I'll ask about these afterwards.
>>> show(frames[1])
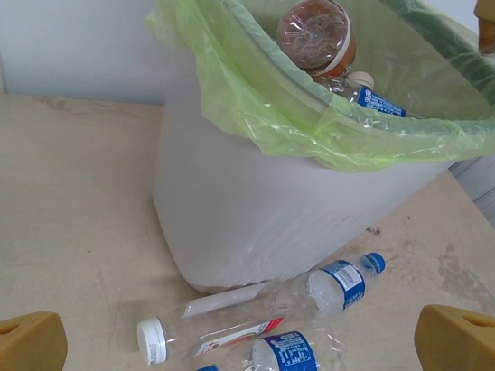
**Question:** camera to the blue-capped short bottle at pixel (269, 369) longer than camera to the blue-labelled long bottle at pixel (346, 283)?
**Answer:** no

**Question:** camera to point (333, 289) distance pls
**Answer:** around 16 inches

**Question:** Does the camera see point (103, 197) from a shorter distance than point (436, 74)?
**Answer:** no

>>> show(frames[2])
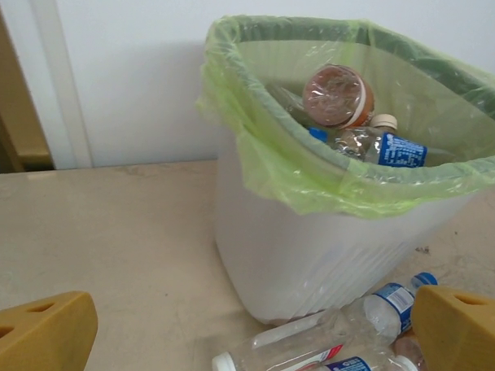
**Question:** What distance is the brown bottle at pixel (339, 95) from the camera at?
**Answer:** around 11 inches

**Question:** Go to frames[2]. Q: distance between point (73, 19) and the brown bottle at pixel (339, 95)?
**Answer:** around 14 inches

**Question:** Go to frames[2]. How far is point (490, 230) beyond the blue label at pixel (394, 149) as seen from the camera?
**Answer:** around 12 inches

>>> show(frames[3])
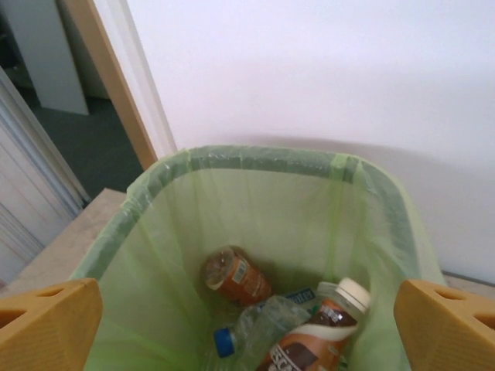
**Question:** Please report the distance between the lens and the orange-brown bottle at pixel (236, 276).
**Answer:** around 15 inches

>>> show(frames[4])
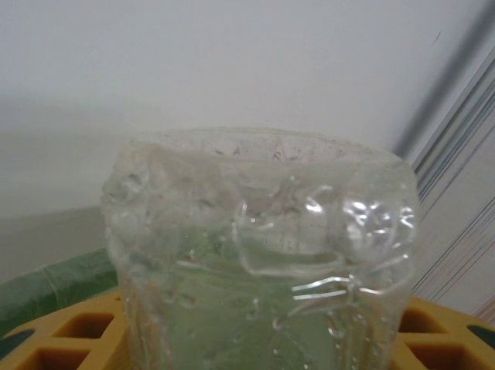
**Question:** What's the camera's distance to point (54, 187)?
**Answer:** around 11 inches

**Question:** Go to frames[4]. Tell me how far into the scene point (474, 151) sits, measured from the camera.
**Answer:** around 23 inches

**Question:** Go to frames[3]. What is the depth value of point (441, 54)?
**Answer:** around 12 inches

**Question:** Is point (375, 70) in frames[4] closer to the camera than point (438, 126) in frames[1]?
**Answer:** no

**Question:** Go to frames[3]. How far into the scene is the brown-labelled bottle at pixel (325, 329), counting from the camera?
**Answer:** around 11 inches

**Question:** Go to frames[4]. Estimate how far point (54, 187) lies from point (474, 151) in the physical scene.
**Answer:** around 27 inches

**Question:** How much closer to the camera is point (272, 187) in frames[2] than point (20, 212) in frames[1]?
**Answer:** 8 inches

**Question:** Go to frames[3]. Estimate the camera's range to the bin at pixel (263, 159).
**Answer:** around 12 inches

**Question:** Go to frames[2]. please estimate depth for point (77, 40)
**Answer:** around 17 inches

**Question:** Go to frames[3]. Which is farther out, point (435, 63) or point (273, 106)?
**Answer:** point (273, 106)

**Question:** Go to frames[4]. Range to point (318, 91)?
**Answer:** around 16 inches

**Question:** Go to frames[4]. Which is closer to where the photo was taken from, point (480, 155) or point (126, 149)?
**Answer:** point (126, 149)

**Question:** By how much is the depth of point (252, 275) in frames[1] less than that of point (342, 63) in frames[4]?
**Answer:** 2 inches

